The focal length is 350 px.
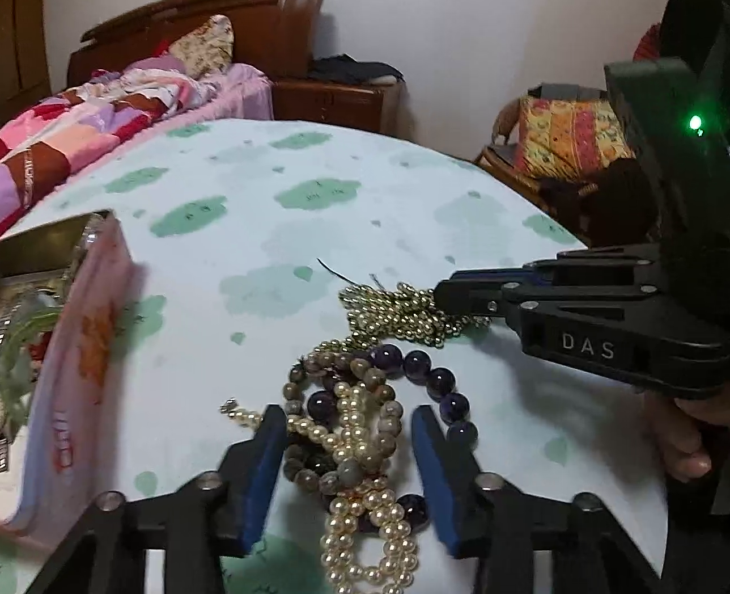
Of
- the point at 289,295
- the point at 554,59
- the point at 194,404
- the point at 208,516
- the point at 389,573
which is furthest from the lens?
the point at 554,59

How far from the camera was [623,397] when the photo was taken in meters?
0.16

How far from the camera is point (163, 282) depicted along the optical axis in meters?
0.20

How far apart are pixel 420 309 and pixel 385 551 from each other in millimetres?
128

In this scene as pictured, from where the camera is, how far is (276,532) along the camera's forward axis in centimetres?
10.7

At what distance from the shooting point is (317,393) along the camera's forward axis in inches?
5.68

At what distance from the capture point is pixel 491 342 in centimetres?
18.2

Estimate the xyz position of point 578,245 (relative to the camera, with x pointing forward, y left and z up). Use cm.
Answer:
(25.7, -18.3, 4.7)

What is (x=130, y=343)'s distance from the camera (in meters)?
0.16

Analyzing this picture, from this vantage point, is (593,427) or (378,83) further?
(378,83)

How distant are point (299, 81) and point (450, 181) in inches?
57.23

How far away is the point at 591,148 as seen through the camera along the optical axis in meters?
0.80

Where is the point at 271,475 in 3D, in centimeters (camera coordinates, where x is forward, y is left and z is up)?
(8.8, 2.7, -5.1)

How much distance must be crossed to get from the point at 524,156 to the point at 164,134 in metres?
0.98

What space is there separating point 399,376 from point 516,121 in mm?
1236

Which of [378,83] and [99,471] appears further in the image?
[378,83]

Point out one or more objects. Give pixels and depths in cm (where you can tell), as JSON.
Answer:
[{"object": "open pink tin", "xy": [77, 365], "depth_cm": 11.6}, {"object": "green bangle", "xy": [17, 342]}, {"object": "dark purple bead bracelet", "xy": [425, 373]}, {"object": "white pearl strand", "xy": [369, 552]}, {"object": "gold bead necklace", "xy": [403, 311]}]

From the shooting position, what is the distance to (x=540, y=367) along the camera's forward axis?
17.0 centimetres
